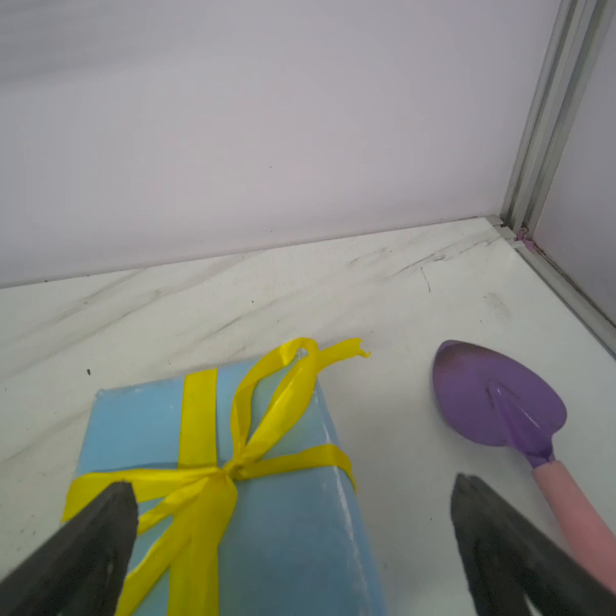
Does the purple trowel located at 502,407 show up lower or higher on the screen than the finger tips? In the image, the purple trowel located at 502,407 appears higher than the finger tips.
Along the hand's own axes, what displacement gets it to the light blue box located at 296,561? Go 0.2 cm to the right, 5.7 cm down and 1.6 cm forward.
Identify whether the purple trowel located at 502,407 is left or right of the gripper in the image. Pretty sure it's right.
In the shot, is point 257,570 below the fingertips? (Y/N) Y.
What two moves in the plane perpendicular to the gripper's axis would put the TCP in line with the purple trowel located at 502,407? The in-plane displacement from the gripper axis to the purple trowel located at 502,407 amounts to 13.7 cm to the right and 6.9 cm down.
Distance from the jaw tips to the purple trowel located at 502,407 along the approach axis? The purple trowel located at 502,407 is 11.0 cm ahead.
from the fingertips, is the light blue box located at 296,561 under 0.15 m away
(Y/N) Y
